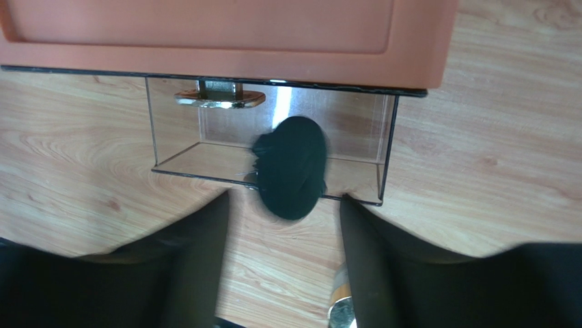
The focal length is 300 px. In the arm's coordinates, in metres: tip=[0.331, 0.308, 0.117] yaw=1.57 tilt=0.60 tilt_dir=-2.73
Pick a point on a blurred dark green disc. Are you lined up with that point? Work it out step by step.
Blurred dark green disc: pixel (290, 167)
Spot straight below the gripper: (320, 143)
Error right in the image ≈ 0.010 m, after correcting for the viewing angle (in raw pixels, the point is left of the landing spot)
Error up in the image ≈ 0.028 m, after correcting for the viewing angle (in raw pixels, the point is below the landing spot)
Image right, in the arm's axes = (cos(yaw), sin(yaw)) = (cos(1.57), sin(1.57)) = (0.001, 1.000)
Image up, in the arm's axes = (-sin(yaw), cos(yaw)) = (-1.000, 0.001)
Move = error right * image right + error up * image up = 0.010 * (0.001, 1.000) + 0.028 * (-1.000, 0.001) = (-0.028, 0.010) m
New position = tip + move = (0.331, 0.308) + (-0.028, 0.010) = (0.303, 0.318) m
Distance to move = sqrt((-0.028)^2 + 0.010^2) = 0.030 m
Lined up (within 0.02 m)? 0.030 >= 0.02, so no
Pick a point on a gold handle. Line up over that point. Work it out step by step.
Gold handle: pixel (218, 99)
Spot straight below the gripper: (320, 143)
Error right in the image ≈ -0.022 m
Error up in the image ≈ 0.051 m
Image right, in the arm's axes = (cos(yaw), sin(yaw)) = (cos(1.57), sin(1.57)) = (0.001, 1.000)
Image up, in the arm's axes = (-sin(yaw), cos(yaw)) = (-1.000, 0.001)
Move = error right * image right + error up * image up = -0.022 * (0.001, 1.000) + 0.051 * (-1.000, 0.001) = (-0.051, -0.022) m
New position = tip + move = (0.331, 0.308) + (-0.051, -0.022) = (0.280, 0.286) m
Distance to move = sqrt((-0.051)^2 + (-0.022)^2) = 0.056 m
Lined up before moving (within 0.02 m)? 0.056 >= 0.02, so no
